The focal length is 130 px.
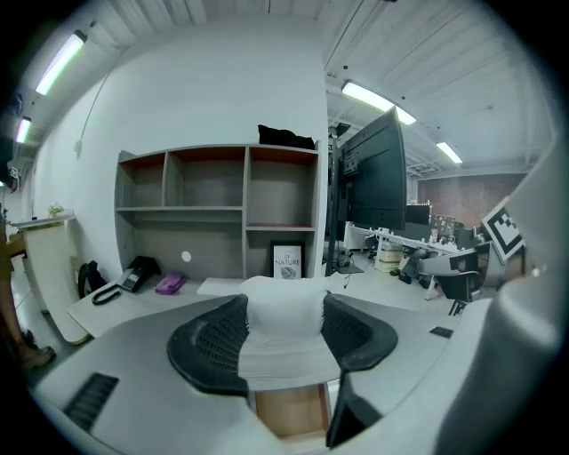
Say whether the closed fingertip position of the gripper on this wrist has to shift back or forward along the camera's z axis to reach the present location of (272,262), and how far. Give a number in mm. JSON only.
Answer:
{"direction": "forward", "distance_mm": 452}

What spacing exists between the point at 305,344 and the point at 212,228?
0.541 meters

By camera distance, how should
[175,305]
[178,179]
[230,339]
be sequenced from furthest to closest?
[178,179]
[175,305]
[230,339]

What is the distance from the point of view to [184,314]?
5.0 centimetres

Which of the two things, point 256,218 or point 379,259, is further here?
point 379,259

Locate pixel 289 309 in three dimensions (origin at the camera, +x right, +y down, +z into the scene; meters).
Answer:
(0.005, 0.058, 0.085)

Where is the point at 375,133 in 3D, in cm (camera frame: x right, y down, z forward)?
(57.1, -57.9, 62.2)

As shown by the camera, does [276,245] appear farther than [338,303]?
Yes

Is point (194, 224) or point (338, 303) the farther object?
point (194, 224)

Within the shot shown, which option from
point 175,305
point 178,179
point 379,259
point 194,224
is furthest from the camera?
point 379,259

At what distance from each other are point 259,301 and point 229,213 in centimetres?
50.7

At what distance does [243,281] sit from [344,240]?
349.5cm

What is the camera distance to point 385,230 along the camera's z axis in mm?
2184

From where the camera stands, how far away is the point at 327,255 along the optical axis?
3.424ft

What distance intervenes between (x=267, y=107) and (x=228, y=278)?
815mm

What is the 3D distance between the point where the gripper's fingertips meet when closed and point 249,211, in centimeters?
43.8

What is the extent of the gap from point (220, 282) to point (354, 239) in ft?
11.799

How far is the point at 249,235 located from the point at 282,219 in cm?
16.0

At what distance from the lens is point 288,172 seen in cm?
55.1

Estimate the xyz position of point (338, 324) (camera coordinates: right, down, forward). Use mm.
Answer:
(33, 58, 66)

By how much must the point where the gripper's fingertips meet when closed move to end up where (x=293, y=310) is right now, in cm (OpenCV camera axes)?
(0.0, 0.5, -2.5)

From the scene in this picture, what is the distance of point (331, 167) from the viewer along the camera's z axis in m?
1.061

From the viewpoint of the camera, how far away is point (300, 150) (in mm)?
420

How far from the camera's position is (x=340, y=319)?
2.57 inches

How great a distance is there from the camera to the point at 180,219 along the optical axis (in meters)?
0.507

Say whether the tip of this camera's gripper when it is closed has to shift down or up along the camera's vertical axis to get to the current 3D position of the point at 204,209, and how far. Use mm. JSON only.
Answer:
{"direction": "up", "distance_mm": 115}

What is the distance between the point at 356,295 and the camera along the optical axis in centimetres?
155.1
